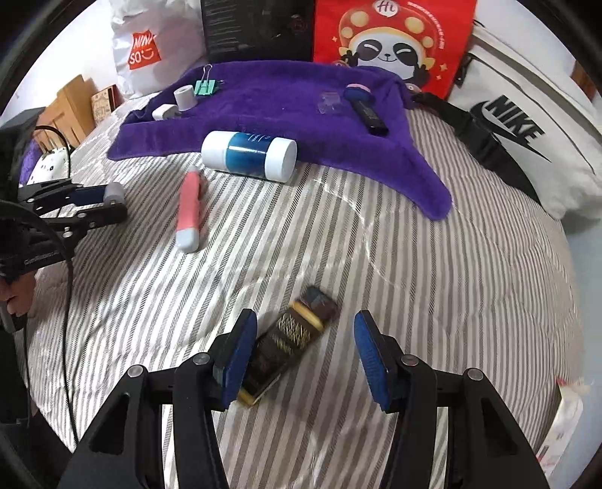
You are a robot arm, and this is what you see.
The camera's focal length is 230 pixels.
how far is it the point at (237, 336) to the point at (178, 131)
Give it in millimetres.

208 mm

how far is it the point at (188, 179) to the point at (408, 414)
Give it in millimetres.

208 mm

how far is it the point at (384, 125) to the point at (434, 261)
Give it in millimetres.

155 mm

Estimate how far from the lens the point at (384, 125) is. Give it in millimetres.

209 mm

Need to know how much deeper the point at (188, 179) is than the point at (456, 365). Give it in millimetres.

54 mm

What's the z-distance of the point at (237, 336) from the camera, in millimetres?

90 mm

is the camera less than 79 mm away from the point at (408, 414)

yes

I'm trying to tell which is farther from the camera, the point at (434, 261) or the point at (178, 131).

the point at (178, 131)

